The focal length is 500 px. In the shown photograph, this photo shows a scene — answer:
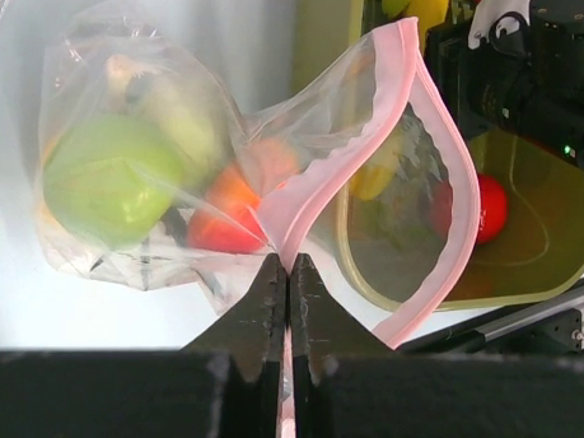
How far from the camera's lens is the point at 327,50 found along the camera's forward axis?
0.369 metres

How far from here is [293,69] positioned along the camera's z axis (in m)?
0.468

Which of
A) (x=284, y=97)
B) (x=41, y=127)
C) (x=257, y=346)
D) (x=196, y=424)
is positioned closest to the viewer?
(x=196, y=424)

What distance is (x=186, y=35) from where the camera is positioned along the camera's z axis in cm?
43.1

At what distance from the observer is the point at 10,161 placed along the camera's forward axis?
39.9cm

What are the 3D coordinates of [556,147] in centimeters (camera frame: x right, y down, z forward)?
(17.6, -4.8, 32.6)

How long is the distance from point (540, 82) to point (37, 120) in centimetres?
37.8

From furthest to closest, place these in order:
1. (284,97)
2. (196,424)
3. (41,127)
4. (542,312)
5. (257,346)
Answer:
1. (542,312)
2. (284,97)
3. (41,127)
4. (257,346)
5. (196,424)

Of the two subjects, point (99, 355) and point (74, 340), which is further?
point (74, 340)

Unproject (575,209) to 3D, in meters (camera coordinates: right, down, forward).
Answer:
(0.269, -0.009, 0.467)

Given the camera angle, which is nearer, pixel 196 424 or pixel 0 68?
pixel 196 424

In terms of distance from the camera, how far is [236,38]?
44.8 centimetres

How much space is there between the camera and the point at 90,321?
45.2 centimetres

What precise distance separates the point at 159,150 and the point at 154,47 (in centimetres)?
11.5

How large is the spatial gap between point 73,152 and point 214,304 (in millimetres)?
208

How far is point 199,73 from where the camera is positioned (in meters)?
0.430

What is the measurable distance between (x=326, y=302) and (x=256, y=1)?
0.409m

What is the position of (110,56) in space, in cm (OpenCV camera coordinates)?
(-14.9, -13.3, 40.2)

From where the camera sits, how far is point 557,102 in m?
0.316

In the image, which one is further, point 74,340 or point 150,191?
point 74,340

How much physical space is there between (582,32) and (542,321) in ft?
1.678

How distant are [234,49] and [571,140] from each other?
28.9cm

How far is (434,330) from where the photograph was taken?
2.028 feet
